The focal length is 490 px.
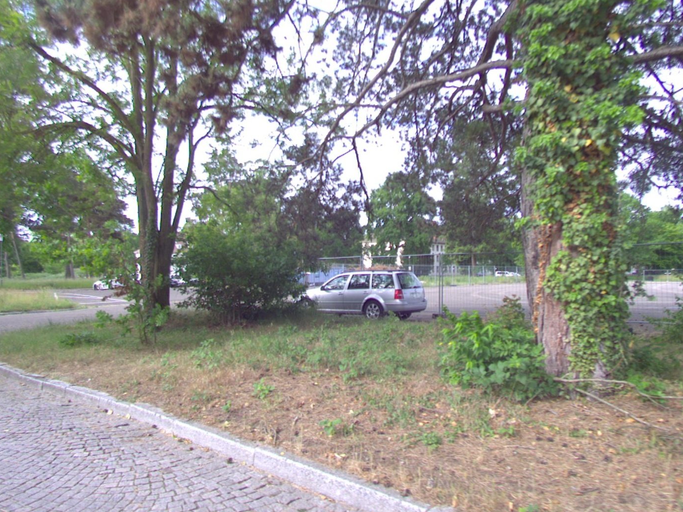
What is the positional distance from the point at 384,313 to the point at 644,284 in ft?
31.0

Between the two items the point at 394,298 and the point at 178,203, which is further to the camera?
the point at 178,203

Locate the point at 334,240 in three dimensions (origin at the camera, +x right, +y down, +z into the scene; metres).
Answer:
(-0.18, -0.40, 12.89)

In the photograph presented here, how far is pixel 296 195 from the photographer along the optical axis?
1117cm

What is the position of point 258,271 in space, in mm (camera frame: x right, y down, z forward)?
(-1840, 344, 10923)

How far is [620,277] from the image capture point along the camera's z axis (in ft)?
13.7

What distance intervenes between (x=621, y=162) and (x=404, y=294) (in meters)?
9.42

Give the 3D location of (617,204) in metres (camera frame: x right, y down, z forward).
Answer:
(2.41, -0.44, 4.28)

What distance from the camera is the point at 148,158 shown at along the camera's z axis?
10448 millimetres

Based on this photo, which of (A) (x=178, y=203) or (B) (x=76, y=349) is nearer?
(B) (x=76, y=349)

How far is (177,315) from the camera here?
1262 cm

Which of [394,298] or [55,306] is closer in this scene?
[394,298]

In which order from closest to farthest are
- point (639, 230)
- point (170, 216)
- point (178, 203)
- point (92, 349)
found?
point (639, 230)
point (92, 349)
point (170, 216)
point (178, 203)

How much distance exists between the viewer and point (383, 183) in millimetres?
13654

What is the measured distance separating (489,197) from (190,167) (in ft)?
27.8

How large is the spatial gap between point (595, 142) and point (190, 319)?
10692mm

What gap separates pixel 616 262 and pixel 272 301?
1032cm

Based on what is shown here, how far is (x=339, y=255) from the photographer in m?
11.7

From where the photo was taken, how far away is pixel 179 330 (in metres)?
11.1

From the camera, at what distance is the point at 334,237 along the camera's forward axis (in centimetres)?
1283

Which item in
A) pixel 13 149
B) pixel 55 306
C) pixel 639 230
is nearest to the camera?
pixel 639 230

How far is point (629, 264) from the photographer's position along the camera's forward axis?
13.7 ft

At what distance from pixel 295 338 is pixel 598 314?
19.3ft
